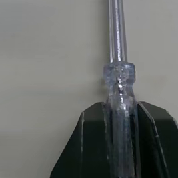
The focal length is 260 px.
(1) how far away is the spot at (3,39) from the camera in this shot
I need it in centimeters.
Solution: about 11.8 cm
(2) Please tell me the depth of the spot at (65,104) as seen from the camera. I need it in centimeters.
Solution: about 10.6 cm
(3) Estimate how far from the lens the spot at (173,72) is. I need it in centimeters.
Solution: about 11.1 cm
